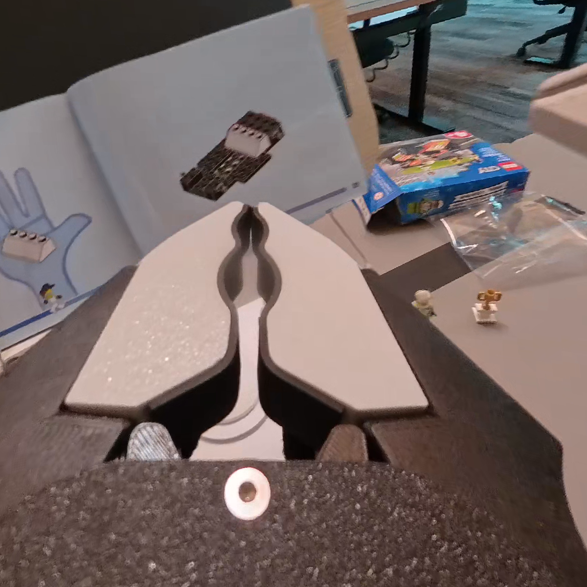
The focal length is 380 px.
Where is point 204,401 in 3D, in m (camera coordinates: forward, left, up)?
(0.071, 0.017, -0.019)

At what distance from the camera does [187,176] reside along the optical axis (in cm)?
18.0

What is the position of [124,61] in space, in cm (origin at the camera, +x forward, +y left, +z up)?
(17.1, 8.8, 12.1)

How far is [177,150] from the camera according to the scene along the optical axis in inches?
6.90

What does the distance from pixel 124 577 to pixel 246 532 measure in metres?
0.01

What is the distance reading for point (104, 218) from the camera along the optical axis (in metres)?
0.18

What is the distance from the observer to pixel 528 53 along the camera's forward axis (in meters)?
2.96

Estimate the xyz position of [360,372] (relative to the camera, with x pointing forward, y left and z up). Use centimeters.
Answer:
(7.5, -1.2, -1.4)

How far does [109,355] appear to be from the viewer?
0.233 feet

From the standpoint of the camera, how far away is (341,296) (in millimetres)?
89

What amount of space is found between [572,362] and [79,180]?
38.7 centimetres

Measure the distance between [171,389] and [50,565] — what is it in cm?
2.7

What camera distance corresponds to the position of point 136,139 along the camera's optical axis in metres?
0.17

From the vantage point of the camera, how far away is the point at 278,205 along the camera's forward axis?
19.6cm

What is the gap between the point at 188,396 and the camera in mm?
68

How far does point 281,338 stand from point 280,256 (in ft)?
0.09
